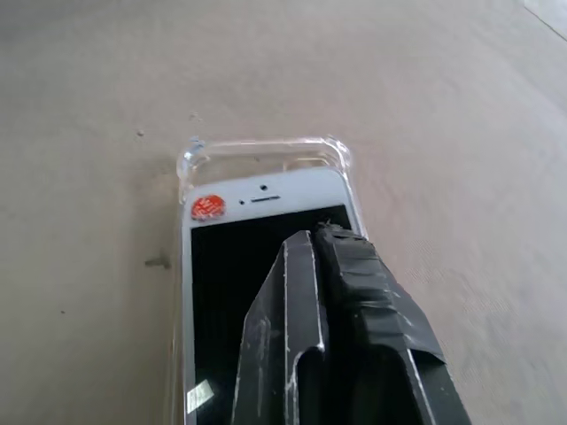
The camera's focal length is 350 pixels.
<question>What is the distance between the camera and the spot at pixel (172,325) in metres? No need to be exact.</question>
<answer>0.11 metres from the camera.</answer>
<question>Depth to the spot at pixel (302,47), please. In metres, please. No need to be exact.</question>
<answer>It's roughly 0.16 metres from the lens.</answer>
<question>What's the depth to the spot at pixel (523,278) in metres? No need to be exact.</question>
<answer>0.11 metres, roughly.</answer>
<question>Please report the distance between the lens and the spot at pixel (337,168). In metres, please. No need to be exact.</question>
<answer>Approximately 0.12 metres.</answer>
